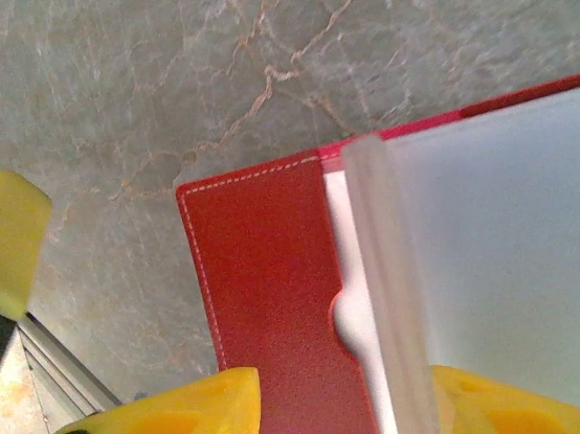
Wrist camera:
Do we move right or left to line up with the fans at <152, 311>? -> The camera can't see the fans from here.
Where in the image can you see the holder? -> <272, 296>
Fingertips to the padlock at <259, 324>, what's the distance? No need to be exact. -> I can't tell, because I don't see any padlock.
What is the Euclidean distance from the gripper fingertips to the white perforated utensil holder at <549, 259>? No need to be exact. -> I can't see the white perforated utensil holder here.
